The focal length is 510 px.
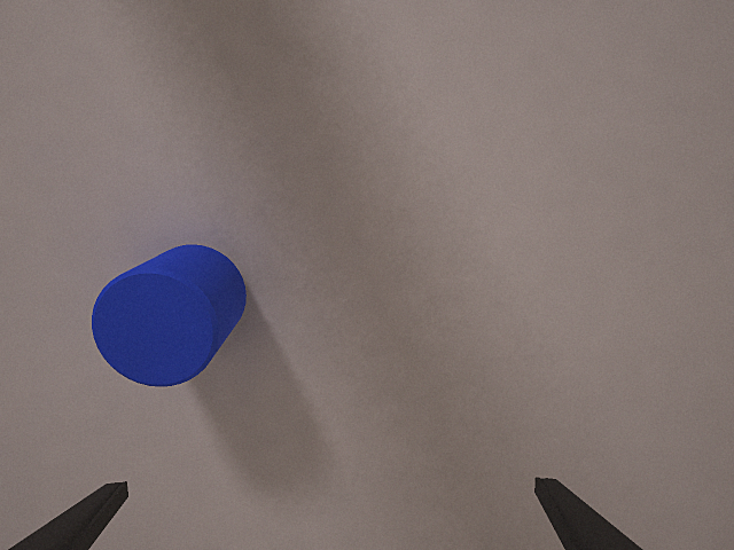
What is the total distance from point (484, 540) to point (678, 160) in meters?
0.185

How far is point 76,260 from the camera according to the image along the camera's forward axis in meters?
0.203

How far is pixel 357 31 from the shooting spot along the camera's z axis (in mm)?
185

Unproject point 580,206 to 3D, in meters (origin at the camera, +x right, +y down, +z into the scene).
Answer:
(0.085, -0.027, 0.202)

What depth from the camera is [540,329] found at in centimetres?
21.3

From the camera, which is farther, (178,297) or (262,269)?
(262,269)

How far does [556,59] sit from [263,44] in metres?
0.109

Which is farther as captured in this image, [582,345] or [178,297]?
[582,345]

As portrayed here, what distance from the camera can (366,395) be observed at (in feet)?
0.718

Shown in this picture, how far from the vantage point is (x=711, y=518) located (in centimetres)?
23.7

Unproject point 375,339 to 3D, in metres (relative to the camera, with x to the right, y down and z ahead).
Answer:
(0.004, 0.027, 0.213)

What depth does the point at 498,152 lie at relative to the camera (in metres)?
0.196

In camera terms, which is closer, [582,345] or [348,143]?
[348,143]

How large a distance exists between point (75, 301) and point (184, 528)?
114 mm

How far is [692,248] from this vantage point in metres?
0.207

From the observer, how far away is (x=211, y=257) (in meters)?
0.191

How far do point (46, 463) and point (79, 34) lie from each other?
17.8 centimetres
